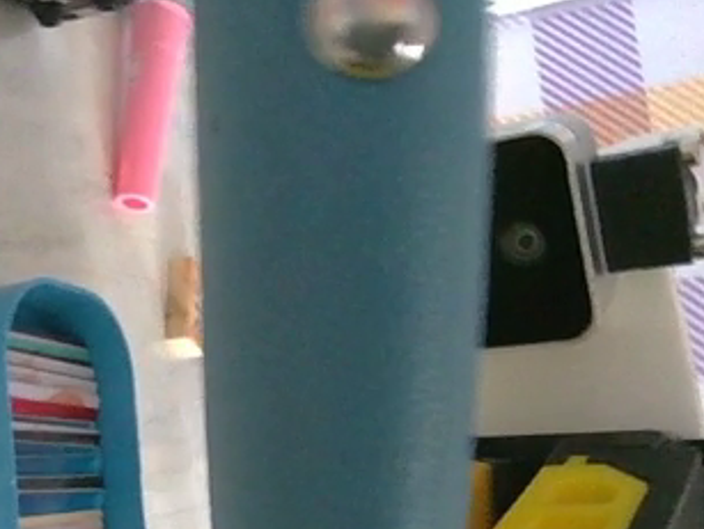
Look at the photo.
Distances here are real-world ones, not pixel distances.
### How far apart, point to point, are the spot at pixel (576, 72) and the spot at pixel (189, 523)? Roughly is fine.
55 centimetres.

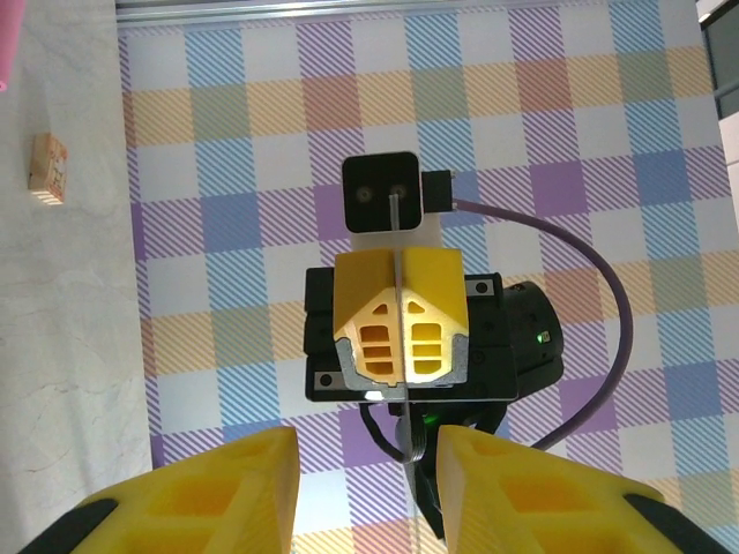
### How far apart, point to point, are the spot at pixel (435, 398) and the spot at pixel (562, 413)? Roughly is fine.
61 centimetres.

